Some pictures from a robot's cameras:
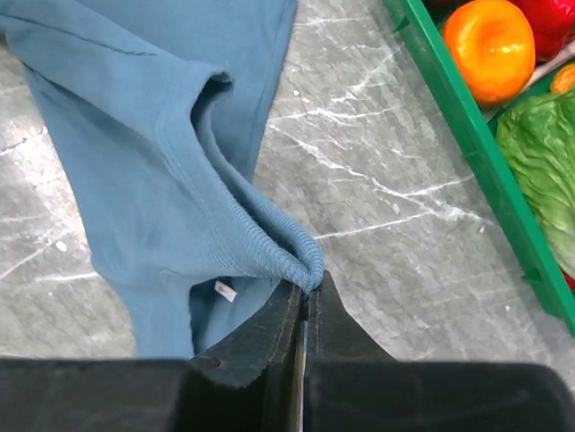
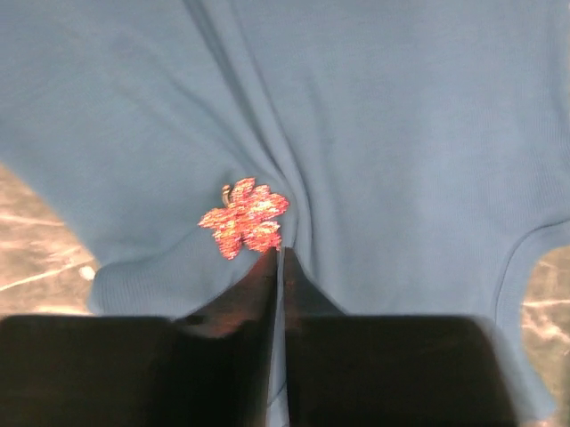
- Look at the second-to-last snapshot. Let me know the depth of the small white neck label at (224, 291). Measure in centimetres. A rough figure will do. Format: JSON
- {"estimate_cm": 34}
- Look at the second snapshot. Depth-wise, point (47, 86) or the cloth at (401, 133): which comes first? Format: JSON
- {"estimate": "point (47, 86)"}
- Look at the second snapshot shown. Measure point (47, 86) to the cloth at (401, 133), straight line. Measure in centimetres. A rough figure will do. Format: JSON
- {"estimate_cm": 17}
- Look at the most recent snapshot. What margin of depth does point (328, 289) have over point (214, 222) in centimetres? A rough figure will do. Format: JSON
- {"estimate_cm": 3}
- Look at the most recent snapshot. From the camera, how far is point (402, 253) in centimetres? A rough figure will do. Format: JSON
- {"estimate_cm": 22}
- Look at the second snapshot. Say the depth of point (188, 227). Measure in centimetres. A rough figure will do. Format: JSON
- {"estimate_cm": 18}
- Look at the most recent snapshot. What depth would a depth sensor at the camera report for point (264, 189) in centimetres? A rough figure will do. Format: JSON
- {"estimate_cm": 18}
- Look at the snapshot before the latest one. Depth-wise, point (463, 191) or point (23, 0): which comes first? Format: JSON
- {"estimate": "point (23, 0)"}
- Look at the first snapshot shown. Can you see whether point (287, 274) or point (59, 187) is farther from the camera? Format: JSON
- {"estimate": "point (59, 187)"}
